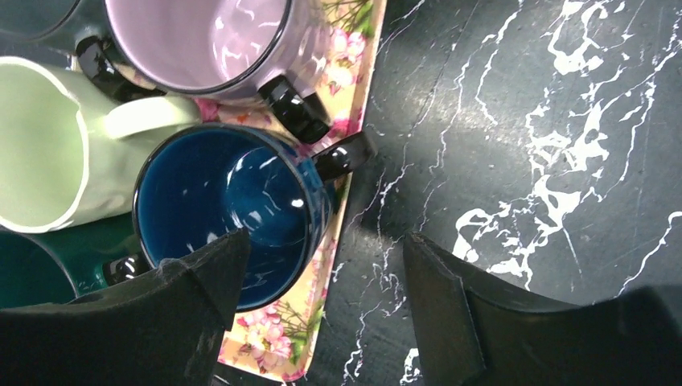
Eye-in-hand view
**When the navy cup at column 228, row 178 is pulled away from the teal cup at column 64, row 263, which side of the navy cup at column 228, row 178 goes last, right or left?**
left

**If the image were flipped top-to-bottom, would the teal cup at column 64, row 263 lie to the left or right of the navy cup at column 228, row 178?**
left

